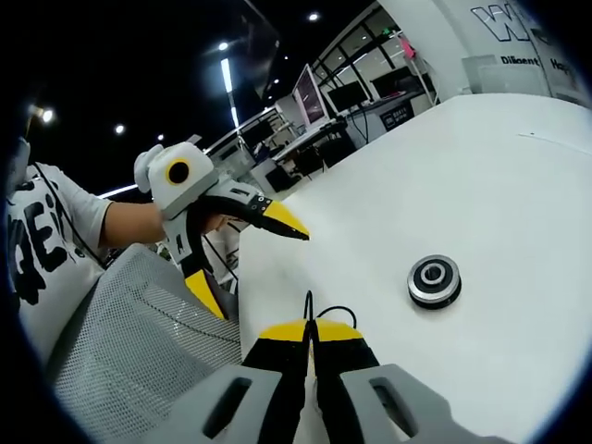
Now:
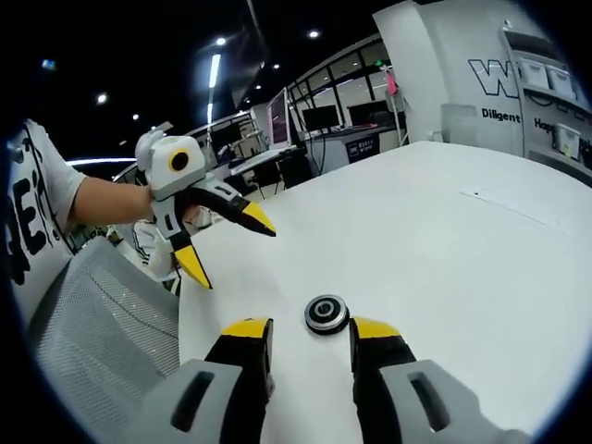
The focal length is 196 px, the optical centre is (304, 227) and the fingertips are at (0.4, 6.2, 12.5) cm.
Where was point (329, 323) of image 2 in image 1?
[441, 291]
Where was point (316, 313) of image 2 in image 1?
[423, 279]
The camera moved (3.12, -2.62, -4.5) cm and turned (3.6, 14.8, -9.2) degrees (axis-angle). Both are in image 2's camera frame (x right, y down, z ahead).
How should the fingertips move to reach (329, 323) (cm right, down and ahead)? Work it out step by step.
In image 1: (441, 291)
Lens distortion: too large to triangulate
Estimated depth ≈ 16.6 cm
Right of the camera ≈ 2.3 cm
Down from the camera ≈ 8.9 cm
From the fingertips = (right, down, depth) − fingertips = (2.3, 8.9, 16.6) − (0.4, 6.2, 12.5) = (1.9, 2.7, 4.1) cm
Between the fingers? no
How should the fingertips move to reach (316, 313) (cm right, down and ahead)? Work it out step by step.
In image 1: (423, 279)
Lens distortion: too large to triangulate
Estimated depth ≈ 17.7 cm
Right of the camera ≈ 1.2 cm
Down from the camera ≈ 8.2 cm
From the fingertips = (right, down, depth) − fingertips = (1.2, 8.2, 17.7) − (0.4, 6.2, 12.5) = (0.8, 2.0, 5.2) cm
Between the fingers? no
